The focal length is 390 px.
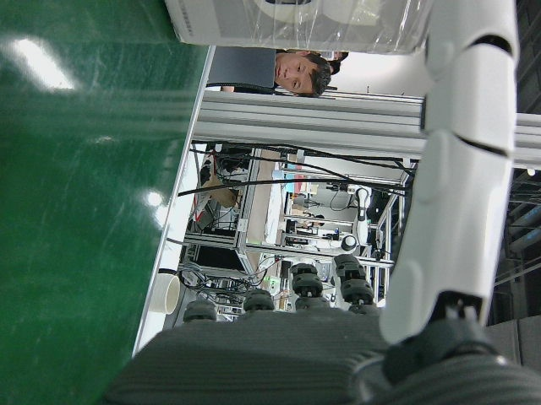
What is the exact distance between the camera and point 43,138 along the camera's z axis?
0.149 meters

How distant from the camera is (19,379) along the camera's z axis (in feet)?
0.499

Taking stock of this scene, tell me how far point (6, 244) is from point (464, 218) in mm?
145

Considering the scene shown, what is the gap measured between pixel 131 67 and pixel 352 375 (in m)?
0.195

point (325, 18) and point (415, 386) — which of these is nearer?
point (415, 386)

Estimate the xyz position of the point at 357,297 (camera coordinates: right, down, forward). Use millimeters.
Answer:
(47, 51, 216)

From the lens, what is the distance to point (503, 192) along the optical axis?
0.248 ft

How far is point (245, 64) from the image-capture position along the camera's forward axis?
1184 millimetres

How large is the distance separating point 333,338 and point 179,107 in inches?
9.57

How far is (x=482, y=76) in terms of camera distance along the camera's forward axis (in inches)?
3.18

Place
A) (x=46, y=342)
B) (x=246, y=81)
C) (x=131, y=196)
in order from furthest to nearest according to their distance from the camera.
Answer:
(x=246, y=81)
(x=131, y=196)
(x=46, y=342)

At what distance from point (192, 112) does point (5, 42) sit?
208 millimetres

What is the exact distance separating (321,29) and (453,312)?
225mm

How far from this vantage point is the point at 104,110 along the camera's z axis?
19.1 cm

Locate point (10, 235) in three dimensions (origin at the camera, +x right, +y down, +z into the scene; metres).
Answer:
(-0.093, 0.011, 0.138)

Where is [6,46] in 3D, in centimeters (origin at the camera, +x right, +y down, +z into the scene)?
(-8.6, -5.2, 12.6)

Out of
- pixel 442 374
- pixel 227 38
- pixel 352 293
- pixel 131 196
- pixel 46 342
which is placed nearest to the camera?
pixel 442 374

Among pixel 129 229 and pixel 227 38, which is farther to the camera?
pixel 227 38

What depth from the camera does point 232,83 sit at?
1200 mm

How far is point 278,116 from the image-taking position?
1.599ft

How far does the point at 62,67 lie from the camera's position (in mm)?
156

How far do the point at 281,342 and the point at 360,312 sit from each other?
0.401 feet

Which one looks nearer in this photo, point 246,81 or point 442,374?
point 442,374
